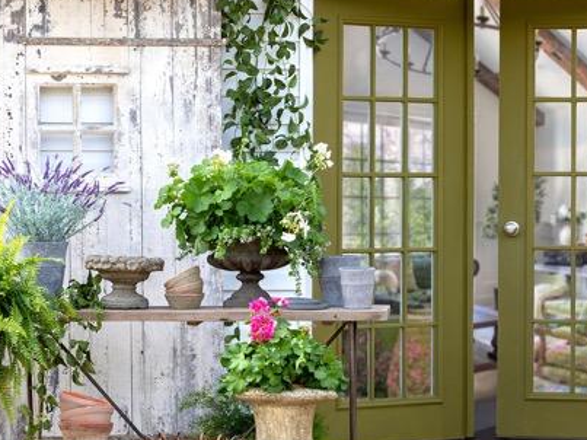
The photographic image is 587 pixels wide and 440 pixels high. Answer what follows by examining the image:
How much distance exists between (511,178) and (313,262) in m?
1.71

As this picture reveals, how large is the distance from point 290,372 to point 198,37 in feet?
5.51

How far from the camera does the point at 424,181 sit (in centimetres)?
793

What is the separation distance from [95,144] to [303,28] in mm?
1065

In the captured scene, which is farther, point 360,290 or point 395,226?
point 395,226

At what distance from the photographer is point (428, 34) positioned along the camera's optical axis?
7.90 metres

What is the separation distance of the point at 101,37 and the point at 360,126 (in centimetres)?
132

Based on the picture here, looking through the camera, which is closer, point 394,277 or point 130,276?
point 130,276

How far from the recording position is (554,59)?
26.1 ft

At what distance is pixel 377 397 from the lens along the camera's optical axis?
308 inches

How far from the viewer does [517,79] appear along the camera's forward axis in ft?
26.0

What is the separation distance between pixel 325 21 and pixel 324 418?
5.82 ft

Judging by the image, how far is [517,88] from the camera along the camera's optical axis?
7.94 metres

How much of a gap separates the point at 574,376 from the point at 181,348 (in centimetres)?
198

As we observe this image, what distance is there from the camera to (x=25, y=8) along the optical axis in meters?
7.15

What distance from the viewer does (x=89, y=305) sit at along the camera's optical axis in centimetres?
656

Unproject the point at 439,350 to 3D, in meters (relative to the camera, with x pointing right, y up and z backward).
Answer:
(0.69, -0.62, -7.91)

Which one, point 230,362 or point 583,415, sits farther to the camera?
point 583,415

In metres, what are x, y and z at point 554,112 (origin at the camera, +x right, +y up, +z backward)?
(1.24, 0.51, -7.99)

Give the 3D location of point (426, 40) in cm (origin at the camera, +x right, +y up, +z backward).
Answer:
(63, 85, -790)

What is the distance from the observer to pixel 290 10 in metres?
7.37
